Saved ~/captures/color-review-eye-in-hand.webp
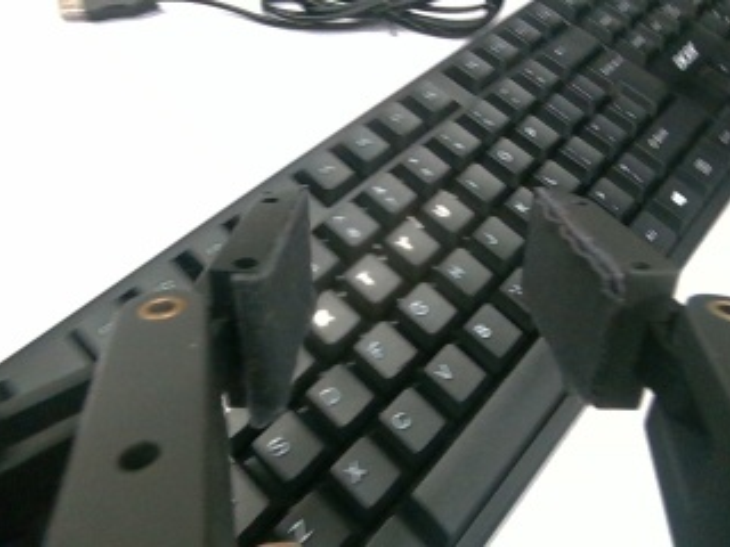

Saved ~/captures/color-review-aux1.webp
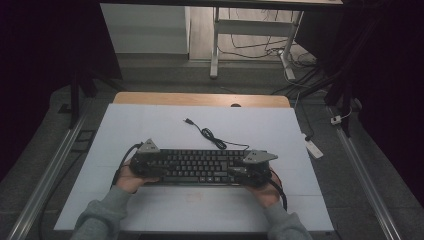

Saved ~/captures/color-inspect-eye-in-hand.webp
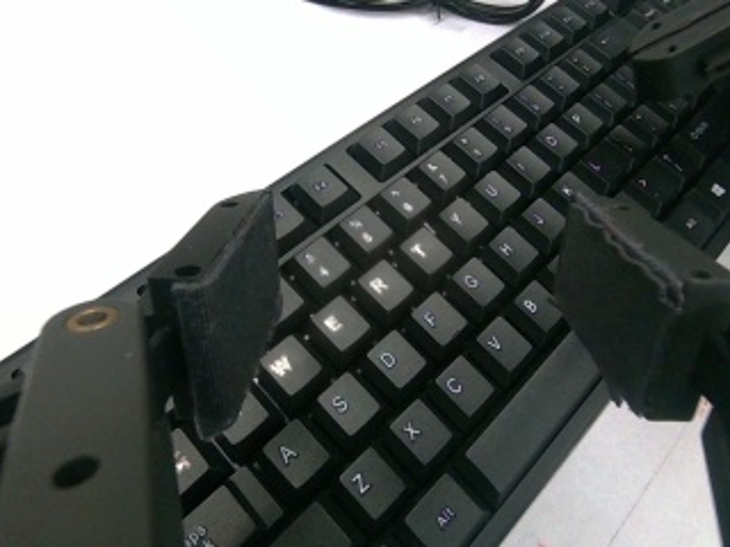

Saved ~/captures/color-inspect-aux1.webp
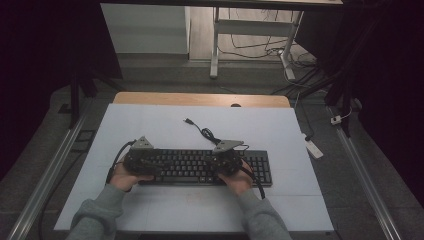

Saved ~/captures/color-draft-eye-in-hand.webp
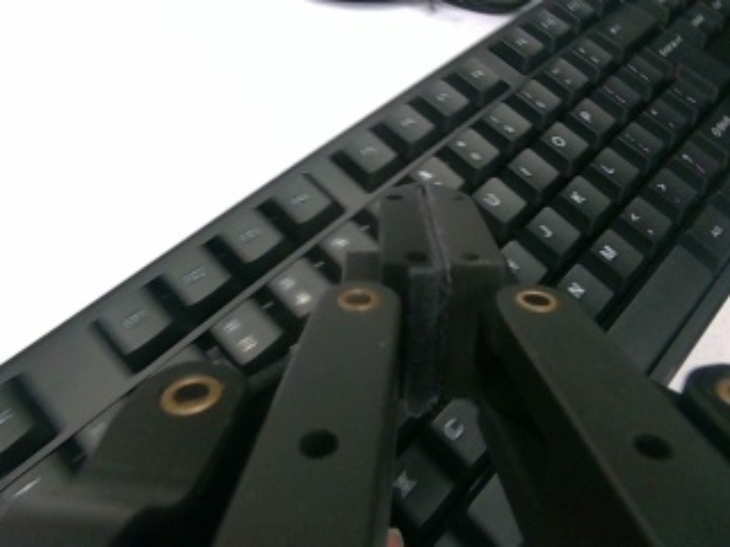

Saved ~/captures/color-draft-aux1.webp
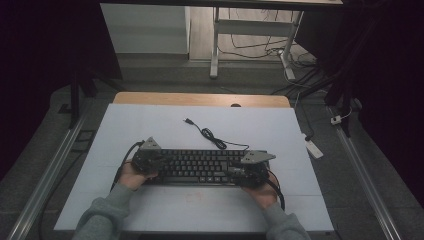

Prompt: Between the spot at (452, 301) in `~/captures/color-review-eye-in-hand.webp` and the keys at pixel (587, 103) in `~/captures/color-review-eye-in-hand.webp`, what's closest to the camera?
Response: The spot at (452, 301) in `~/captures/color-review-eye-in-hand.webp`.

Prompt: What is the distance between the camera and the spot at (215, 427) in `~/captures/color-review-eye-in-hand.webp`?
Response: About 0.062 metres from the camera.

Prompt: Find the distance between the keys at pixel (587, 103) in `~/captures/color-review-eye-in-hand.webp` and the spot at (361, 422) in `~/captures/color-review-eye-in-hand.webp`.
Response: Roughly 0.161 metres.

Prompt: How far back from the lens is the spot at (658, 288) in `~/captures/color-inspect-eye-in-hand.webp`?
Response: Looks like 0.076 metres.

